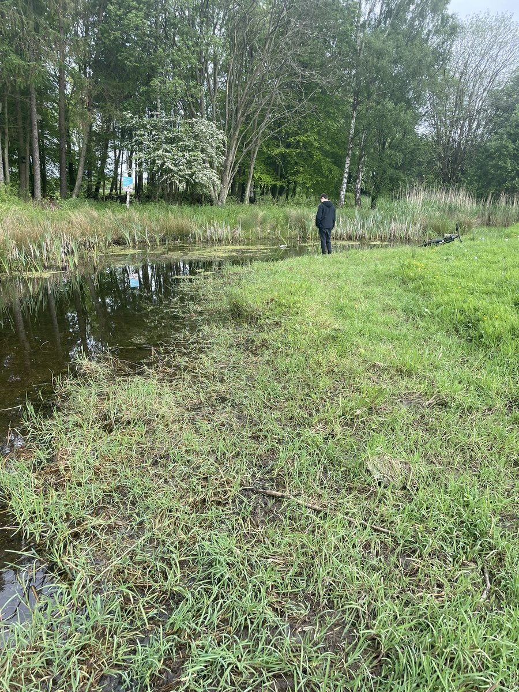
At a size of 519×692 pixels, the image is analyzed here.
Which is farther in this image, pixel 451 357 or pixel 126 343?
pixel 126 343

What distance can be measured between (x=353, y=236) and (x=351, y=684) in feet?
52.9

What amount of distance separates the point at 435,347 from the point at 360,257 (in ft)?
20.2

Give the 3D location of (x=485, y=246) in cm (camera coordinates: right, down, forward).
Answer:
(510, -224, 833)

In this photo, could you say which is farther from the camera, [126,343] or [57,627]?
[126,343]

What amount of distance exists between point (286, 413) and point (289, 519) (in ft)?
3.36

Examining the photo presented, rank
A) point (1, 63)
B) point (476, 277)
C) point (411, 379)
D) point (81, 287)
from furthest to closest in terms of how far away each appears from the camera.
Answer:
point (1, 63) → point (81, 287) → point (476, 277) → point (411, 379)

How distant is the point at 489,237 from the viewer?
10969 mm

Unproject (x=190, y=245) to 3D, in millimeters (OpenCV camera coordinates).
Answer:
(-2587, -3725, 13766)

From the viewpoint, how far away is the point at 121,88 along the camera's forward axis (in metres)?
20.2

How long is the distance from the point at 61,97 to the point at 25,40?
333 cm

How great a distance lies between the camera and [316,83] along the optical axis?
78.7 feet

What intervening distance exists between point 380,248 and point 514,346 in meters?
9.72

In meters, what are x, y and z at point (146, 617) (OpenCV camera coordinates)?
(-0.47, 1.12, 1.52)

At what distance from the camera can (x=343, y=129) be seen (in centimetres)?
2633

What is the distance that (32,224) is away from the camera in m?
9.15

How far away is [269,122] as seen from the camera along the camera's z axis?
75.2ft

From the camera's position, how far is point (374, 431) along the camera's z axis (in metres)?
2.69

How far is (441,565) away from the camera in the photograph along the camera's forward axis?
1720mm

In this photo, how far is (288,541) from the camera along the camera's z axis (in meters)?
1.84

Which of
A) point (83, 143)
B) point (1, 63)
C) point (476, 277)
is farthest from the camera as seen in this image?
point (83, 143)

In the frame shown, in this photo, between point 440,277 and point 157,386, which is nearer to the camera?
point 157,386

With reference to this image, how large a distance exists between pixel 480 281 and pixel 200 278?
5.69 m
